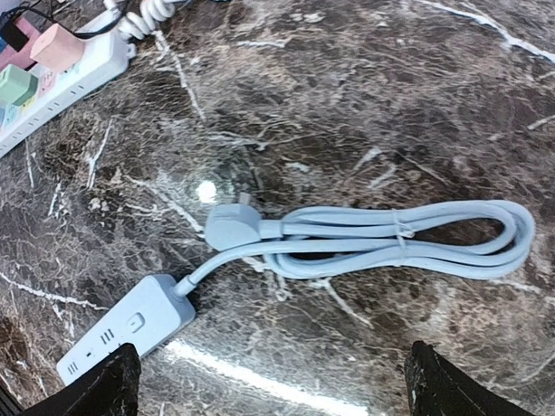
Q1. Which is closer: pixel (406, 317), pixel (19, 346)?
A1. Pixel (406, 317).

Q2. Pixel (427, 89) is how far from the camera, in cm?
A2. Approx. 19.7 cm.

Q3. How far back from the lens is pixel (238, 60), in cm?
A3. Approx. 23.6 cm.

Q4. How far back from the lens is pixel (345, 343), in cm?
A4. Approx. 19.5 cm.

Q5. Tell me which of pixel (113, 160) and pixel (256, 190) sits nearer to the lens.
A5. Pixel (256, 190).

Q6. Not the pixel distance, the real one: how far is pixel (238, 60) from pixel (113, 160), in cm?
A6. Approx. 14.4 cm.

Q7. Roughly how far is pixel (345, 343) from pixel (19, 346) in the actual scene, in cm?
A7. Approx. 40.1 cm.

